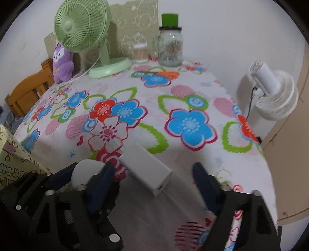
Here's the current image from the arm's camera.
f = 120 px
So how far away from us is the point at (213, 144) in this picture?
152 mm
So how far away from us is the white plug charger at (148, 173) in this picture?
96 mm
So how far away from us is the point at (206, 79) in this picture?
285 mm
So how far away from us is the point at (224, 150) in this picture?
144 mm
So how far away from us is the point at (227, 89) in this picture?
532 mm
So how far away from us is the point at (155, 204) in this picture?
109 mm
Which would the camera see as farther away: the point at (168, 102) or the point at (149, 205)?
the point at (168, 102)
How far does the white plug charger at (148, 173) sit from the point at (149, 205)?
44 mm
